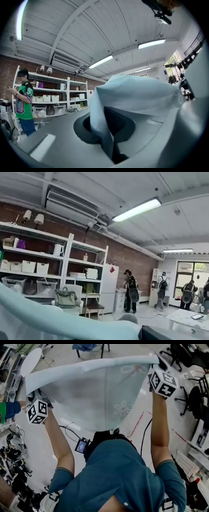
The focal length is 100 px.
Q1. How far from the camera would you say the white table at [200, 322] is?
A: 0.64 meters B: 1.29 meters
A1. A

Q2. Is the spot at [131, 197] less than 1 meter away from where the picture was taken?
A: Yes B: No
A2. B

Q3. How far away from the viewer does the spot at [138, 256] sit?
A: 4.72 meters B: 8.65 meters
A3. A

